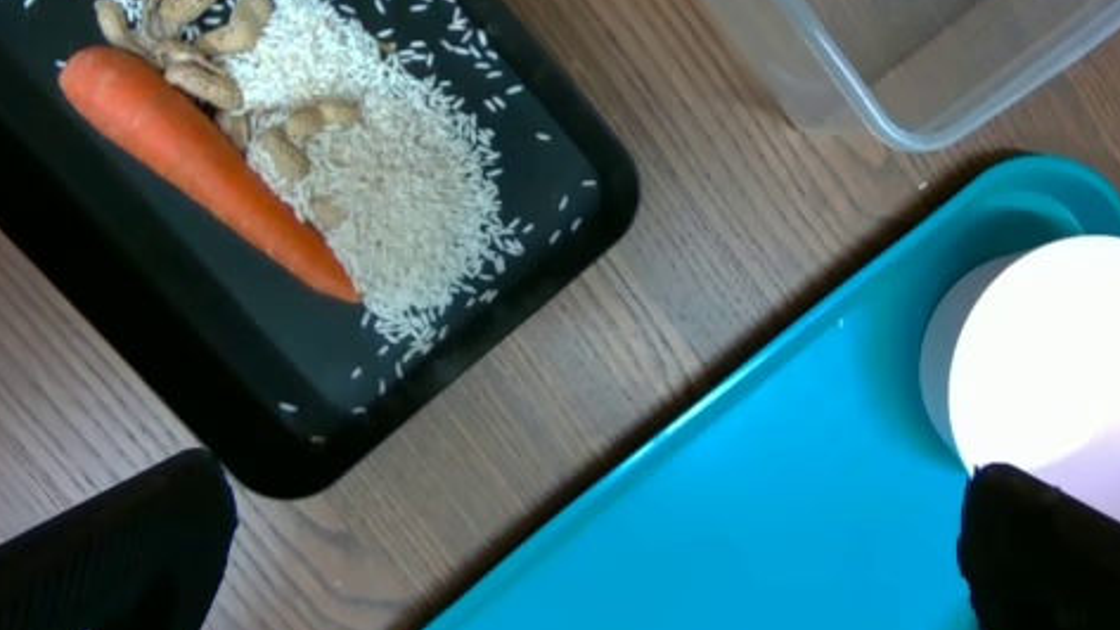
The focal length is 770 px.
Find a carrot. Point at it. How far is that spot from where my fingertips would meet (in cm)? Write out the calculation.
Where the fingertips would meet: at (592, 493), depth ≈ 9.5 cm
Carrot: at (136, 110), depth ≈ 27.9 cm
Forward = object depth − fingertip depth = 27.9 − 9.5 = 18.4 cm
Right of the fingertips ≈ -16.9 cm
Down from the fingertips ≈ -7.5 cm
Straight-line distance = √(forward² + right² + down²) = √(18.4² + (-16.9)² + (-7.5)²) = 26.1 cm
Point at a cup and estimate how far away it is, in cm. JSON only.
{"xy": [1073, 365], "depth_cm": 33.3}
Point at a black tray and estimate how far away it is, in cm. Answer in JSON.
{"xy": [204, 316], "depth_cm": 30.9}
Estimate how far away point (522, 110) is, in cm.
31.8
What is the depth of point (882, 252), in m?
0.340
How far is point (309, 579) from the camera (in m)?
0.323
